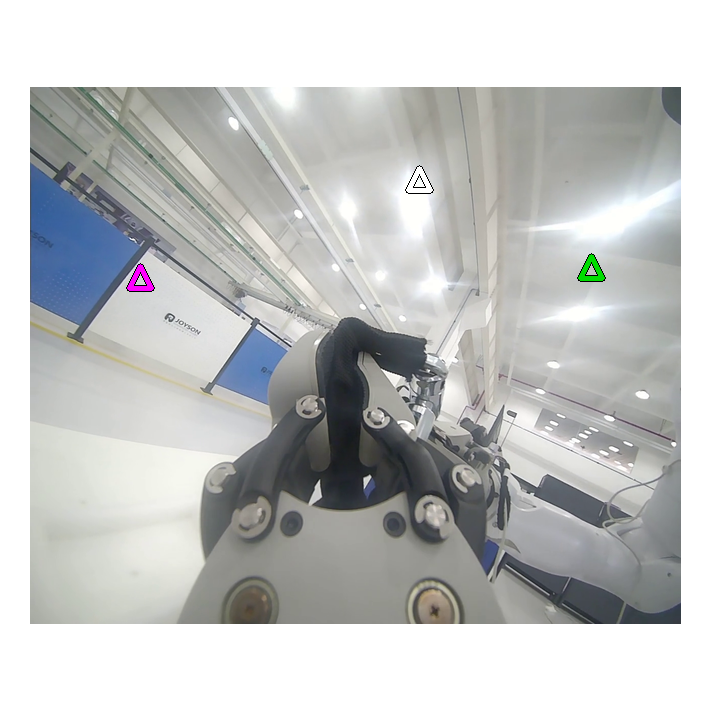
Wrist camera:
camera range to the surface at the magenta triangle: 2.3 m
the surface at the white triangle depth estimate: 3.1 m
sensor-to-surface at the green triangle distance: 2.8 m
